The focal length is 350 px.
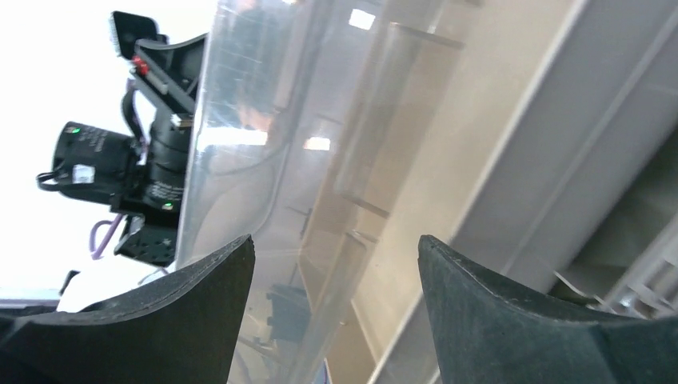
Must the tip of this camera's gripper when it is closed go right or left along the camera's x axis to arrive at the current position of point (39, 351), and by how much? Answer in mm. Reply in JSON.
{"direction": "left", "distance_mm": 39}

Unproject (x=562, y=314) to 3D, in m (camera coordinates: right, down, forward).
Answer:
(0.042, 0.022, 0.065)

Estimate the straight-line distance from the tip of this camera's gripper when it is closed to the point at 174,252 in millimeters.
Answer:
284

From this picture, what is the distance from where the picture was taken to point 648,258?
0.489 feet

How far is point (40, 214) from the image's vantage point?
28.63 inches

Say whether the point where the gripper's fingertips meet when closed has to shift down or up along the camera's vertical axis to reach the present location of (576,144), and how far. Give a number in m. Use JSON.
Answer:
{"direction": "up", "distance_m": 0.037}

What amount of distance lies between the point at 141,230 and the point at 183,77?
6.43 inches

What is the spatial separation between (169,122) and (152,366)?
0.244m

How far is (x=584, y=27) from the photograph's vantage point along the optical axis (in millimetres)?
101

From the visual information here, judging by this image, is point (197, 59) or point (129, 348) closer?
point (129, 348)

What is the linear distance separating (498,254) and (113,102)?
742 mm

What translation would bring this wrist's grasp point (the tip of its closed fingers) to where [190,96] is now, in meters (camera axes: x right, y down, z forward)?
(-0.115, -0.097, 0.121)

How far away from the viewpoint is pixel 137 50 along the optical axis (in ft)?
0.941

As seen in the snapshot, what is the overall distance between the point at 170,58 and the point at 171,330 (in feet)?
0.887

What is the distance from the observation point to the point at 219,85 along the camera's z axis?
0.208m

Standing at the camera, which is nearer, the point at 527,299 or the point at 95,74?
the point at 527,299

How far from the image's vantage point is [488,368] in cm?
7.9

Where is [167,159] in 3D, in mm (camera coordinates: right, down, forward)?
(-155, -32, 311)

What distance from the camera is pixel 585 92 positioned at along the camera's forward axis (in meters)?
0.113

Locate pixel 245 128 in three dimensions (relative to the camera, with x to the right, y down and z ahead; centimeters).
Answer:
(-6.0, -4.3, 22.3)

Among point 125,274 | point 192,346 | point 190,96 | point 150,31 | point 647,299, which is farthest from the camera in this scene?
point 125,274

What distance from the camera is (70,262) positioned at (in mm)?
792

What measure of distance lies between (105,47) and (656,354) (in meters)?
0.778

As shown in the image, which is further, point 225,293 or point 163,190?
point 163,190

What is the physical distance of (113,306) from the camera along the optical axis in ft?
0.236

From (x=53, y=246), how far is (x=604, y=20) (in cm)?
99.5

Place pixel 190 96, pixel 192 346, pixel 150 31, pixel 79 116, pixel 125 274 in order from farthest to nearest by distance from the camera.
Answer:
pixel 79 116 → pixel 125 274 → pixel 150 31 → pixel 190 96 → pixel 192 346
